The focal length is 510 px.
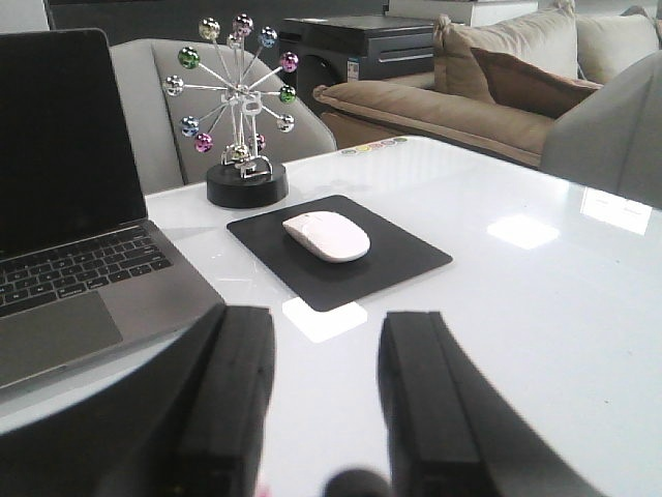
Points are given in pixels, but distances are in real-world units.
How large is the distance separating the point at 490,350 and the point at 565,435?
8.4cm

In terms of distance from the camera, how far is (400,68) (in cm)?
190.3

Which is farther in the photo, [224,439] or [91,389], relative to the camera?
[91,389]

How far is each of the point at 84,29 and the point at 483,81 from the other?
1330mm

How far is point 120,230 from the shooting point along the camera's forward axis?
0.551m

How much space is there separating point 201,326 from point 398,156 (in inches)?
28.64

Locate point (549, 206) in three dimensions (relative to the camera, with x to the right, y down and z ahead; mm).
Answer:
(270, -23, 632)

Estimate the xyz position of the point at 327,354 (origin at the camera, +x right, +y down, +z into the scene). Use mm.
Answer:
(-3, 99, 388)

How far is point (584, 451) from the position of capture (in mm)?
311

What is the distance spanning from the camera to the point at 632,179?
87.7 centimetres

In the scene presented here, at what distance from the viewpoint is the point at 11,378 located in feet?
1.155

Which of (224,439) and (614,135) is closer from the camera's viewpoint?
(224,439)

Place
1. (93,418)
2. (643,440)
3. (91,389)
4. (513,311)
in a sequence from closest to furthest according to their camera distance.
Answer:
(93,418) < (643,440) < (91,389) < (513,311)

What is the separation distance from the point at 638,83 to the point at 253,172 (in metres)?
0.674

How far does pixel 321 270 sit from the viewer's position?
19.37 inches

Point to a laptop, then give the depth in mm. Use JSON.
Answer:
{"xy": [71, 281], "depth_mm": 462}

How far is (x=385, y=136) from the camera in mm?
1503

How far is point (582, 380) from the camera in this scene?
365 millimetres
